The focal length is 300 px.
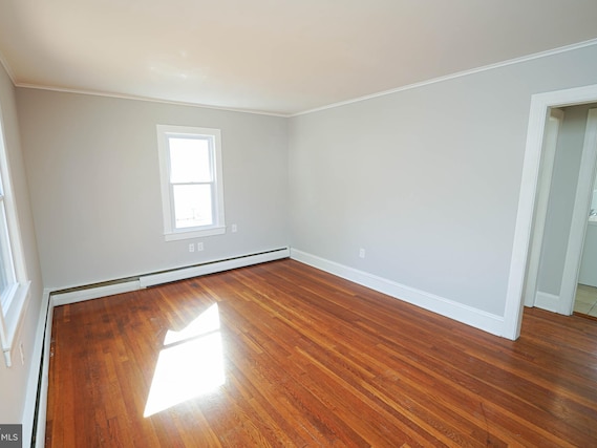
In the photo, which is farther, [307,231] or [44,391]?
[307,231]

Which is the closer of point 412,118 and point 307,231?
point 412,118

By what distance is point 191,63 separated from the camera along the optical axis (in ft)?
8.12

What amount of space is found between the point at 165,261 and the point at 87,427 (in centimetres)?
251

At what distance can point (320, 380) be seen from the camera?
2244 mm

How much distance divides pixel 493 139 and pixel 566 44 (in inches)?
30.1

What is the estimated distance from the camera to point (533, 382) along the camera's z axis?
2.27 metres

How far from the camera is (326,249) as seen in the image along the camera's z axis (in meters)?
4.65

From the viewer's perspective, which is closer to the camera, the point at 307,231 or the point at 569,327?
the point at 569,327

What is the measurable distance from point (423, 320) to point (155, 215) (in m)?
3.51

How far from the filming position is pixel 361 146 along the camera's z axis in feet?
12.8

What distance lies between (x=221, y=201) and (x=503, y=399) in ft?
12.7

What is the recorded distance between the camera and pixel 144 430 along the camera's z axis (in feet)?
5.81

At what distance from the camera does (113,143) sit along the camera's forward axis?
11.6ft

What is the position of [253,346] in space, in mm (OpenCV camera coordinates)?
(-410, 1101, 2652)

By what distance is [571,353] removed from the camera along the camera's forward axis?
264 cm

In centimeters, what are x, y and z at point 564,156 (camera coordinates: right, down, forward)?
(276, -70, 323)

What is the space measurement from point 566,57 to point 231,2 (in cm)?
250

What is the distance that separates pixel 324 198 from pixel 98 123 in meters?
3.09

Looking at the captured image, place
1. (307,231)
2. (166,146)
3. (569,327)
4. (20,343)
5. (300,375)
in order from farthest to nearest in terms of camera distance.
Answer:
(307,231), (166,146), (569,327), (300,375), (20,343)

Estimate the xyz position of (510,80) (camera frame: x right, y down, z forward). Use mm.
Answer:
(1797, -1224, 2619)

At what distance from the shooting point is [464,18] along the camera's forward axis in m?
1.83

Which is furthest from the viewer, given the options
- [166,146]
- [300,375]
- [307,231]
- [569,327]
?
[307,231]
